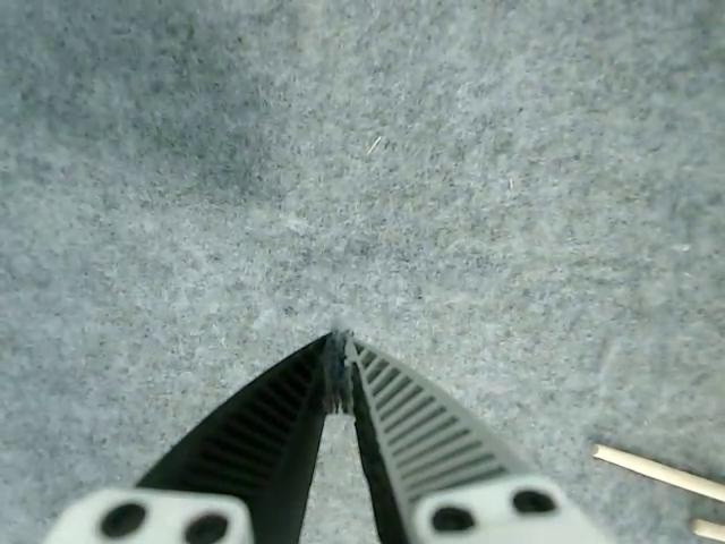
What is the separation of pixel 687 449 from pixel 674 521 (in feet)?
0.108

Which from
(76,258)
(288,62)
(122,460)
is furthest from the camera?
(122,460)

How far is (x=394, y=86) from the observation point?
0.142 m

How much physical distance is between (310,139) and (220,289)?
0.056 metres

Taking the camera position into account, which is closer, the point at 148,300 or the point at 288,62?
the point at 288,62

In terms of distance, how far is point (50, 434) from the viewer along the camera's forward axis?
0.615 feet

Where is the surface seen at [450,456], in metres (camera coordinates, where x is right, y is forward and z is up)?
(0.015, 0.087, -0.031)

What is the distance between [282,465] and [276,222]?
0.275ft

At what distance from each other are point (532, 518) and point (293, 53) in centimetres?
12.3

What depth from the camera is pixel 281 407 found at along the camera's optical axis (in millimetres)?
105

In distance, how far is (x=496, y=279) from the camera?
0.160 metres

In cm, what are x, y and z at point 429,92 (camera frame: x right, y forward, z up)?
(1.9, 14.2, 5.0)

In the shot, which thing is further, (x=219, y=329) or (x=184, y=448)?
(x=219, y=329)

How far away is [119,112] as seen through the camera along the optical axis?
0.481 ft

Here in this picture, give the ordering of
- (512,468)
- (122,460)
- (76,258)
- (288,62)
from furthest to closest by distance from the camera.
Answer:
(122,460)
(76,258)
(288,62)
(512,468)

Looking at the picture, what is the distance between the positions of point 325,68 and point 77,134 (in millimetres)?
75

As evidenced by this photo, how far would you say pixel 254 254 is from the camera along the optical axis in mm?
160

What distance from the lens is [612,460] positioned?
0.179 m

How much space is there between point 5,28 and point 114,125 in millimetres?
38

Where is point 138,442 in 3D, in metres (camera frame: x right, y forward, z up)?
(-0.081, 0.186, -0.062)

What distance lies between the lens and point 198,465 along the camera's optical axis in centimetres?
8.5

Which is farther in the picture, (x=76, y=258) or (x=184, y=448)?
(x=76, y=258)

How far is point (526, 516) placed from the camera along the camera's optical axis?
0.239 feet
